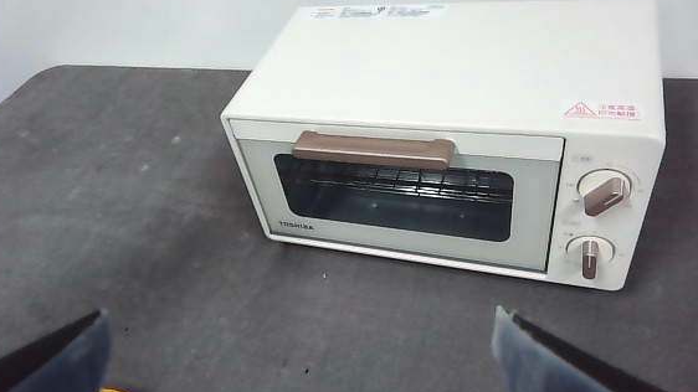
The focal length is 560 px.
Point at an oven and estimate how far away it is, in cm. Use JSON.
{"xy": [451, 144], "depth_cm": 44.6}
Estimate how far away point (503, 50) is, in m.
0.496
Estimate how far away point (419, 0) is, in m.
0.774
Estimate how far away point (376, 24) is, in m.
0.573
